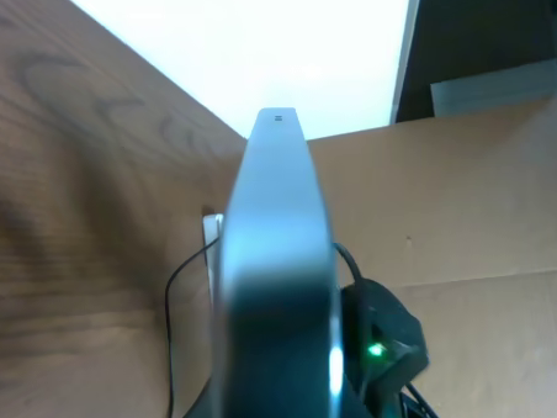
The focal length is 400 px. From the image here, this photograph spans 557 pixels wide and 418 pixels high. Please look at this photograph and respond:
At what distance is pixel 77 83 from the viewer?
0.42 metres

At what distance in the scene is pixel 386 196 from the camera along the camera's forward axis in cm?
103.8

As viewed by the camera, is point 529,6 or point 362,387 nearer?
point 362,387

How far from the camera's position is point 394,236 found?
40.33 inches

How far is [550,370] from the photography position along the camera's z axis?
906 mm

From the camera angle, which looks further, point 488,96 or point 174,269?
point 488,96

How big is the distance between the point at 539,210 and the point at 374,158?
41.1 cm

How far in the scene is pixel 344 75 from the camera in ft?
2.40

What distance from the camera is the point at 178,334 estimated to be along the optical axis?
0.55 meters

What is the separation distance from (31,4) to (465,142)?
3.062 ft

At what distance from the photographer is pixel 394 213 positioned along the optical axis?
3.374 ft

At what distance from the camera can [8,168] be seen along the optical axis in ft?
1.04

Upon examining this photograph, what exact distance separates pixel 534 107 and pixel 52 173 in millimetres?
1034

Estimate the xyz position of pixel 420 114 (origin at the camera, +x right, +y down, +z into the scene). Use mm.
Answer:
(377, -251, 1051)

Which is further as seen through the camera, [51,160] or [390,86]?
[390,86]

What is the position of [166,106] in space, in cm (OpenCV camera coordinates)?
(-17.2, -15.8, 62.1)

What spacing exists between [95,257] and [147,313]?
0.11m

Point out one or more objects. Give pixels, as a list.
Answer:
- phone (280,234)
